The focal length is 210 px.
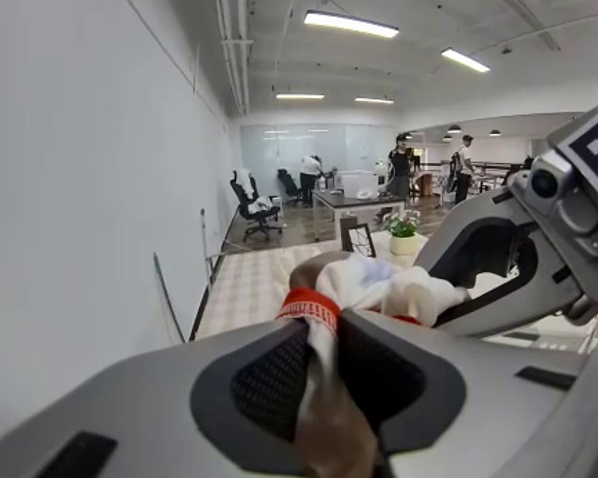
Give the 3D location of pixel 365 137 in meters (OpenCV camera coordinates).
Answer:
(1.749, -2.688, 4.935)

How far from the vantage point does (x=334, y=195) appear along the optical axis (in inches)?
97.78

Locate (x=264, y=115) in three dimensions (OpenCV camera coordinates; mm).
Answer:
(-922, -3103, 4689)

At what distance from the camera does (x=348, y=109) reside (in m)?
4.70

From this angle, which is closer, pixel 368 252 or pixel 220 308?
pixel 220 308

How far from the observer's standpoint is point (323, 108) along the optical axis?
15.364 feet

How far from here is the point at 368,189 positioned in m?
2.16

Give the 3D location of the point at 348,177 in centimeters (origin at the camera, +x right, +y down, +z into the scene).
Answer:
(55.6, -68.6, 221.2)

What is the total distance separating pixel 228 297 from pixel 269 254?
345 mm

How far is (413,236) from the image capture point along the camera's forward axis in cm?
81.9

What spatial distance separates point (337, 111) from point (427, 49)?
260.8cm

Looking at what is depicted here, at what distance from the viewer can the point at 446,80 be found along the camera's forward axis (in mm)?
3596

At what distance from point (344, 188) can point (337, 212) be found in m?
0.51

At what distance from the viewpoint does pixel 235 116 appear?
15.252ft

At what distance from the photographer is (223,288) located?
741mm

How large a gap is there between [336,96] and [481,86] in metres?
3.67

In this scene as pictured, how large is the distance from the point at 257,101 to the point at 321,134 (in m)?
1.86

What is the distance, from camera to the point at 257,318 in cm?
59.1

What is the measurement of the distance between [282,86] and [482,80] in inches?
196.00
